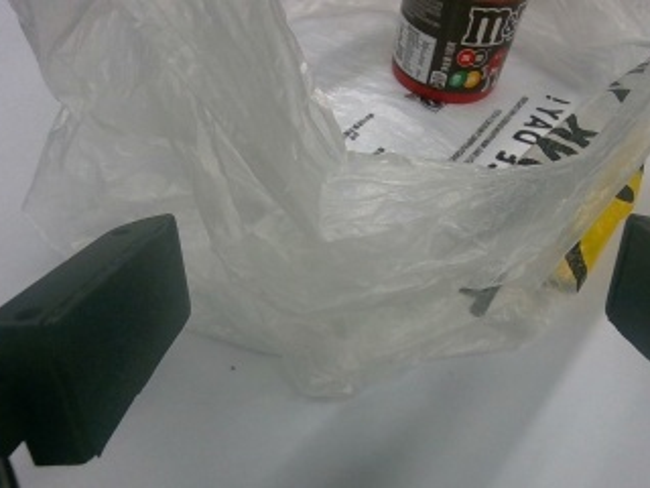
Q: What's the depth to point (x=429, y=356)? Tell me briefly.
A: The range from the camera to point (x=429, y=356) is 0.152m.
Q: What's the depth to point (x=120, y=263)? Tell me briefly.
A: The range from the camera to point (x=120, y=263) is 0.075m.
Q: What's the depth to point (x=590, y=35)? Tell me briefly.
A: The range from the camera to point (x=590, y=35) is 0.299m.
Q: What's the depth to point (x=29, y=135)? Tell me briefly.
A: The range from the camera to point (x=29, y=135) is 0.217m.
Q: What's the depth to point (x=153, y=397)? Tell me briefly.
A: The range from the camera to point (x=153, y=397) is 0.144m.
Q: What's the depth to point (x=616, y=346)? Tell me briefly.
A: The range from the camera to point (x=616, y=346) is 0.157m.
